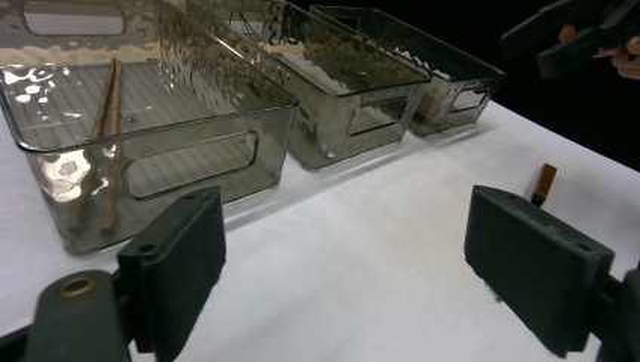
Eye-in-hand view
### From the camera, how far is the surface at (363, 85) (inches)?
16.3 inches.

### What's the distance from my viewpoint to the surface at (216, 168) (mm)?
217 millimetres.

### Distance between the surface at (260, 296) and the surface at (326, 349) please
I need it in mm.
48 millimetres.

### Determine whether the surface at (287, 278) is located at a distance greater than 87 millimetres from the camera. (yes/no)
Yes.

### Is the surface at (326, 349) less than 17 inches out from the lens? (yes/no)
Yes.

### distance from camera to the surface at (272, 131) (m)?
0.226 metres.

